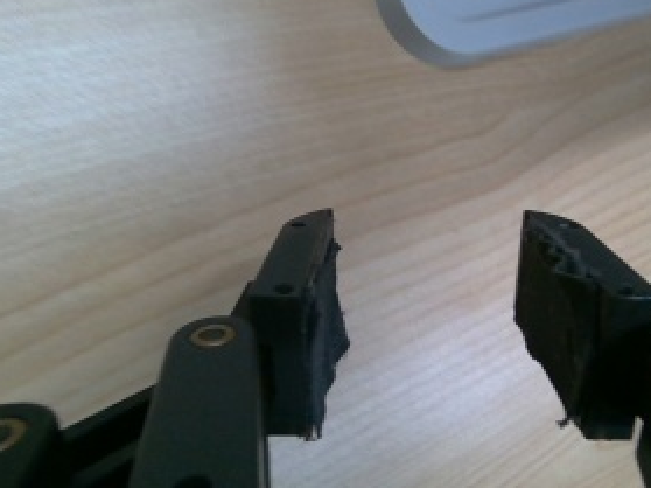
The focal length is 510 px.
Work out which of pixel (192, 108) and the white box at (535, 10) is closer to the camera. Pixel (192, 108)
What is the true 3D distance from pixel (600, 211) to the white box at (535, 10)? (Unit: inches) 3.0 in
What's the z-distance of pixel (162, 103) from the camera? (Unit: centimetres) 12.8 cm
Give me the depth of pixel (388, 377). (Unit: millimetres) 153 mm
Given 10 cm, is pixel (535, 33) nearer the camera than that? No
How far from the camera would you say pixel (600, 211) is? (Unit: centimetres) 17.8 cm
